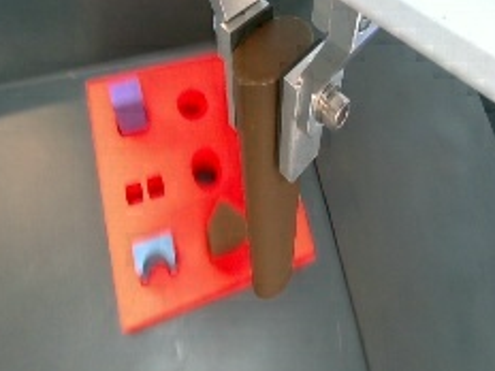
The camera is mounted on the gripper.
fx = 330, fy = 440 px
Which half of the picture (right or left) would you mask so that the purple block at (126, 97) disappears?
left
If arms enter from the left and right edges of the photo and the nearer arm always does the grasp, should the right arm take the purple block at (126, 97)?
no
